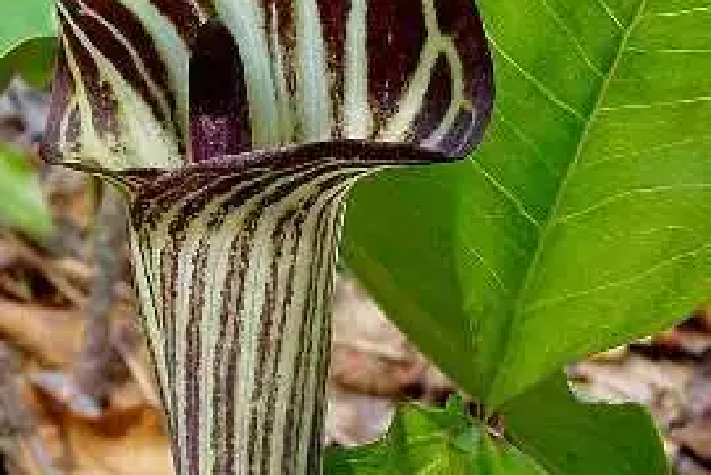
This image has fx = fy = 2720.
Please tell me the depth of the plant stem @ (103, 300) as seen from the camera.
15.2 inches.
